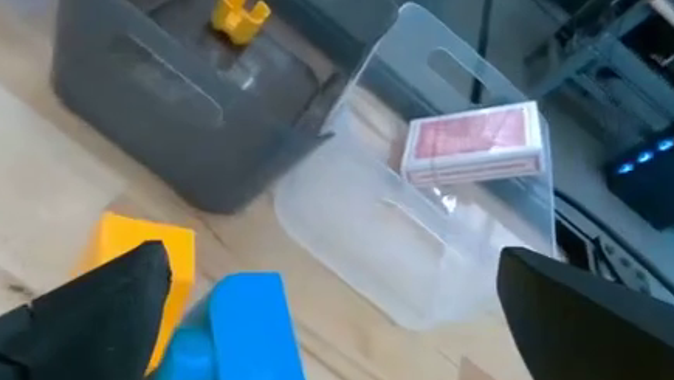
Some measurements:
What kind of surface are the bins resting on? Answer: A light wooden surface
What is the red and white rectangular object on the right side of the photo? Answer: It looks like a card box
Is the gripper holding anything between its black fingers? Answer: No, the gripper's fingers are open and don't appear to be holding anything.
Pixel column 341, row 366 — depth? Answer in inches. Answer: About 10.2 inches.
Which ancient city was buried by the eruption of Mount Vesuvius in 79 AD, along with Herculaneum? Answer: Pompeii
